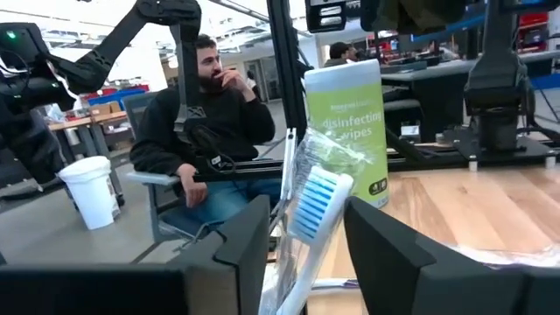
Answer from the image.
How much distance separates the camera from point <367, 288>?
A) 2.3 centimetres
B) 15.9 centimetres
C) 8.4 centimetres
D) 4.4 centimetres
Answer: C)
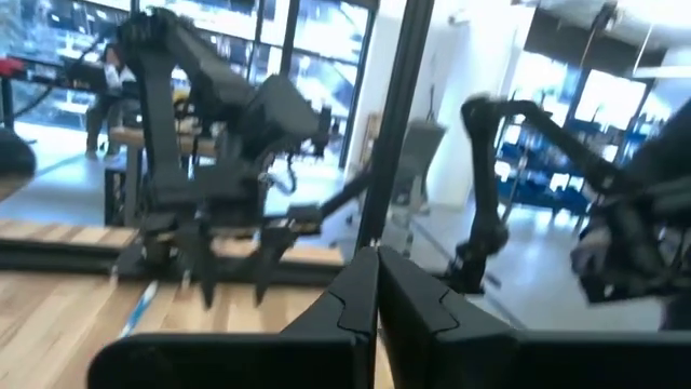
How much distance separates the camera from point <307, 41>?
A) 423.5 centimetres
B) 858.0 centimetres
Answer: A)
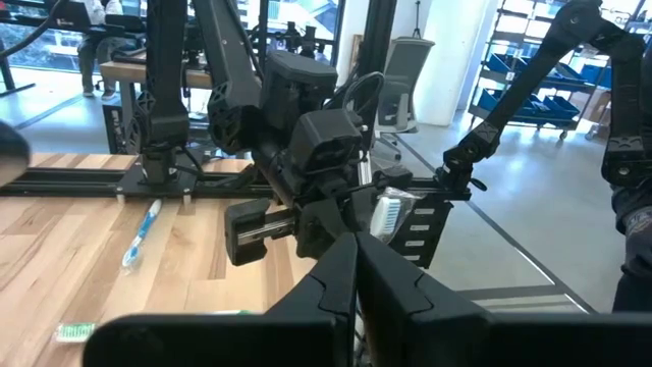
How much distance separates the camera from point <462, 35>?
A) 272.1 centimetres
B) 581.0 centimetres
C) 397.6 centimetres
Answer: C)
